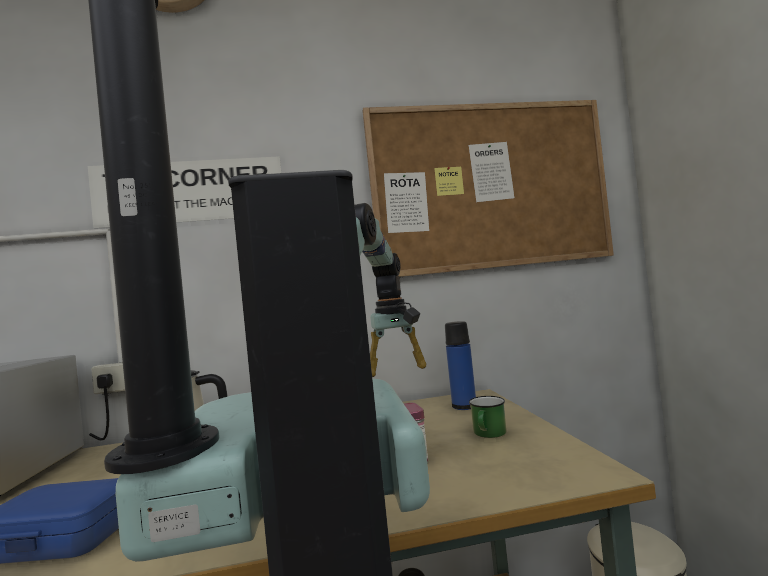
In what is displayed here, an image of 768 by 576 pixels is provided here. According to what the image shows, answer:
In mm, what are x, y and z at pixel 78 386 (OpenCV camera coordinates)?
(-925, 298, 1157)

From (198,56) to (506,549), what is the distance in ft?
6.66

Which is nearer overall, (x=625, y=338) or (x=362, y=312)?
(x=362, y=312)

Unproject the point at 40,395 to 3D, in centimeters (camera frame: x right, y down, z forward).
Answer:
(-90.4, 28.3, 100.6)

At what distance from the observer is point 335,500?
0.30 metres

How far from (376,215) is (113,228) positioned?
1.04 meters

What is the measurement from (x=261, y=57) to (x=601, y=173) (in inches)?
51.37

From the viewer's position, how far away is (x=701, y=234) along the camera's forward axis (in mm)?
1262

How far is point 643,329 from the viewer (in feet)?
4.88

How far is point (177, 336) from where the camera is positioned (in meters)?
0.34

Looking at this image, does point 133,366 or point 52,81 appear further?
point 52,81

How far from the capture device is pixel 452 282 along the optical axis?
138.4 cm

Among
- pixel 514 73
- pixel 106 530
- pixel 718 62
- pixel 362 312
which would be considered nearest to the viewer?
pixel 362 312

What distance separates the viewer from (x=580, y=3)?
1.49m

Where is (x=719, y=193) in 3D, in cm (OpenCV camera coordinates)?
(104.6, -29.5, 119.2)

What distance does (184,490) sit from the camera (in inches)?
12.22

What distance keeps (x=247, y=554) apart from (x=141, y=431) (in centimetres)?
39.4

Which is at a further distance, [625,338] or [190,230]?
[625,338]

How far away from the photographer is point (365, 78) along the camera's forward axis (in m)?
1.36

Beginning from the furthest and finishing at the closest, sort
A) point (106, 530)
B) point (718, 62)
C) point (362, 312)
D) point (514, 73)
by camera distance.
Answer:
1. point (514, 73)
2. point (718, 62)
3. point (106, 530)
4. point (362, 312)

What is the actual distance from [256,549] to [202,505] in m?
0.37

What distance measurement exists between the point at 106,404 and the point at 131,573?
0.75 m

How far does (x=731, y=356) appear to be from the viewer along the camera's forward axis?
1.21 meters
